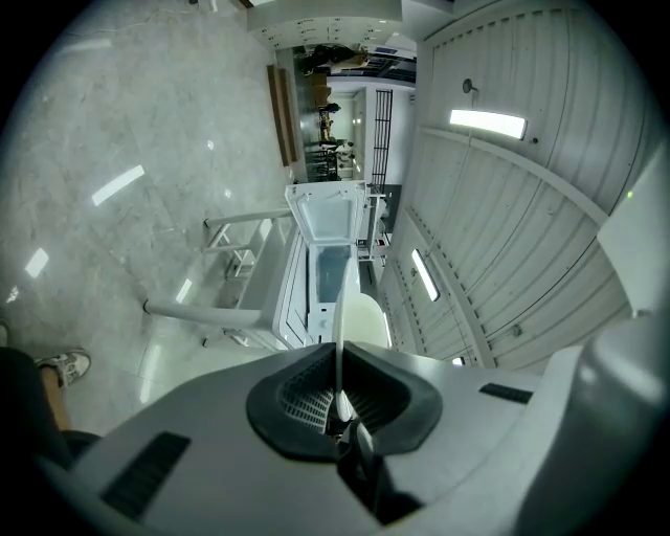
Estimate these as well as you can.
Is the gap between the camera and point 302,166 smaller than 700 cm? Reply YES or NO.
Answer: YES
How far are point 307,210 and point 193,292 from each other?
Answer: Just about 94 cm.
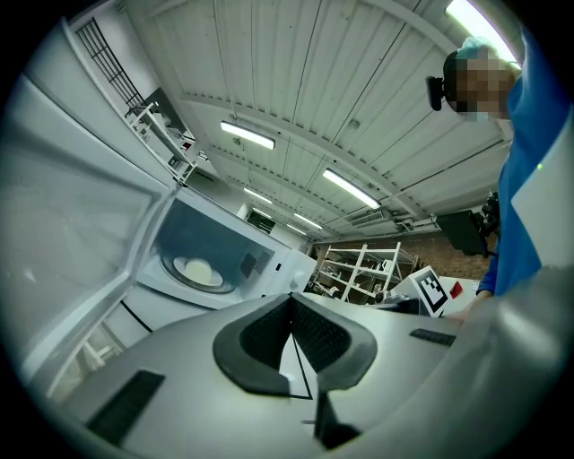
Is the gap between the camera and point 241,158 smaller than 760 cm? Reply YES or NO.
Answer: YES
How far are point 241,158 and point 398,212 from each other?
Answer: Just about 424 cm.
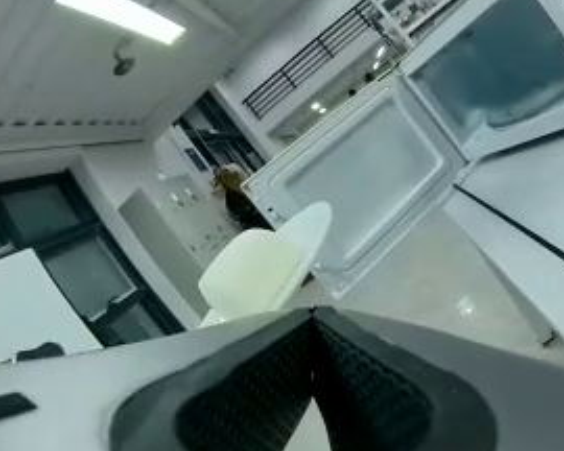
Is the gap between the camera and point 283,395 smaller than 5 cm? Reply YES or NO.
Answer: NO
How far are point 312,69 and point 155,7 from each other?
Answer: Just about 222 cm.
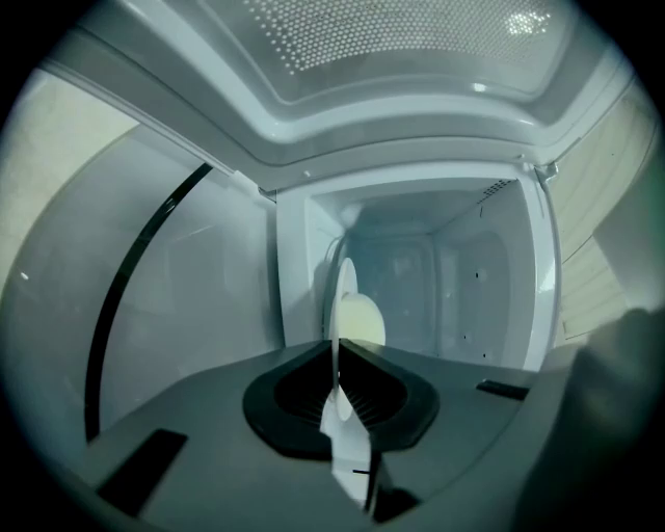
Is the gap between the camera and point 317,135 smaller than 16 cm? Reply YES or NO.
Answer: YES
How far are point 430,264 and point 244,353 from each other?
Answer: Just about 35 cm.
